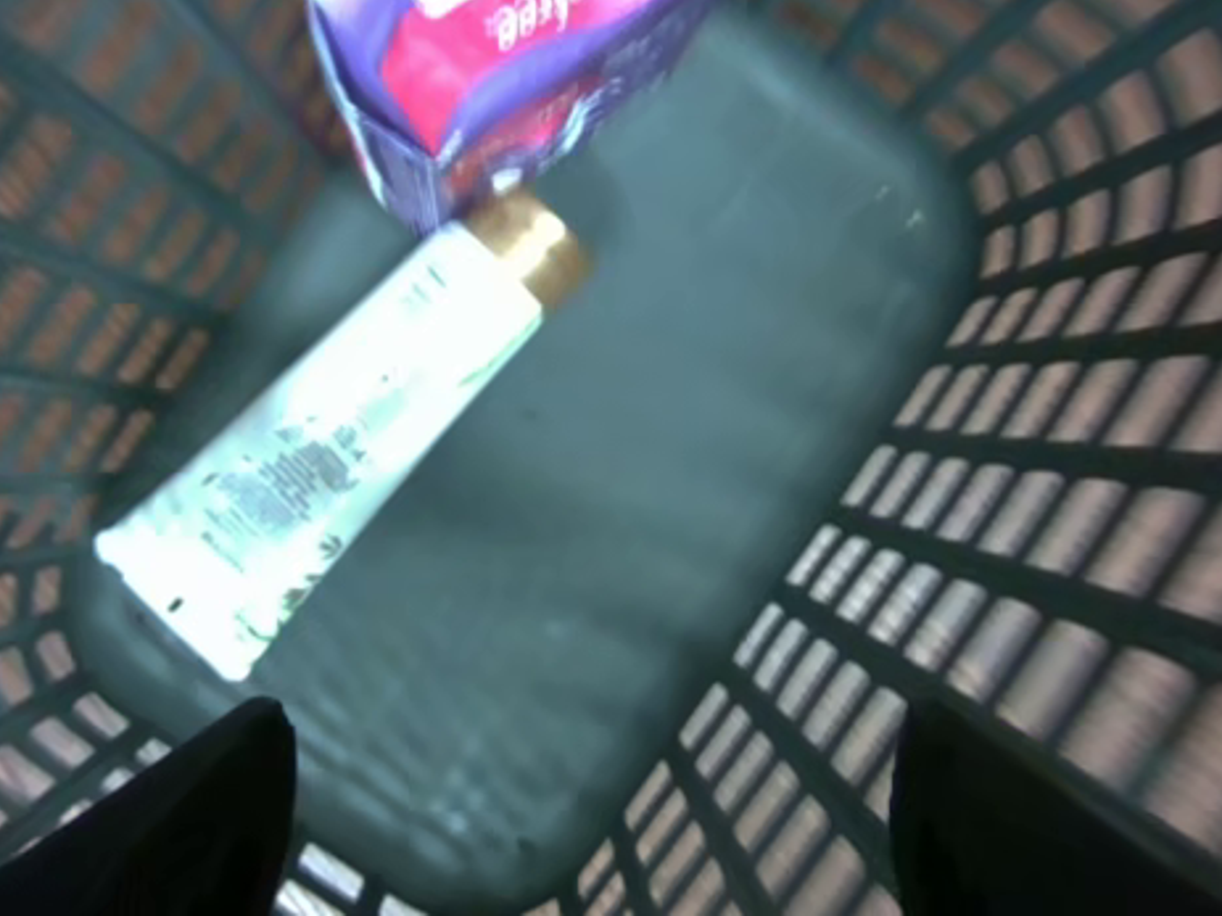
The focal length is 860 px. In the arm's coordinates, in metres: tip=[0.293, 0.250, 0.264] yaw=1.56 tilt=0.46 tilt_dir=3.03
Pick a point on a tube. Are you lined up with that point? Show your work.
Tube: pixel (328, 428)
Going straight down, the gripper lands at: (546, 532)
Offset right in the image: about -0.076 m
Offset up in the image: about 0.039 m
Image right, in the arm's axes = (cos(yaw), sin(yaw)) = (cos(1.56), sin(1.56)) = (0.011, 1.000)
Image up, in the arm's axes = (-sin(yaw), cos(yaw)) = (-1.000, 0.011)
Move = offset right * image right + offset up * image up = -0.076 * (0.011, 1.000) + 0.039 * (-1.000, 0.011) = (-0.040, -0.076) m
Goal = tip + move = (0.293, 0.250) + (-0.040, -0.076) = (0.253, 0.174) m
Length of the move = sqrt((-0.040)^2 + (-0.076)^2) = 0.086 m
Lined up (within 0.02 m)? 0.086 >= 0.02, so no
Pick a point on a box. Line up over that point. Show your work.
Box: pixel (513, 43)
Going straight down, the gripper lands at: (546, 532)
Offset right in the image: about -0.011 m
Offset up in the image: about 0.135 m
Image right, in the arm's axes = (cos(yaw), sin(yaw)) = (cos(1.56), sin(1.56)) = (0.011, 1.000)
Image up, in the arm's axes = (-sin(yaw), cos(yaw)) = (-1.000, 0.011)
Move = offset right * image right + offset up * image up = -0.011 * (0.011, 1.000) + 0.135 * (-1.000, 0.011) = (-0.135, -0.010) m
Goal = tip + move = (0.293, 0.250) + (-0.135, -0.010) = (0.158, 0.240) m
Length of the move = sqrt((-0.135)^2 + (-0.010)^2) = 0.135 m
Lined up already (within 0.02 m)? 0.135 >= 0.02, so no
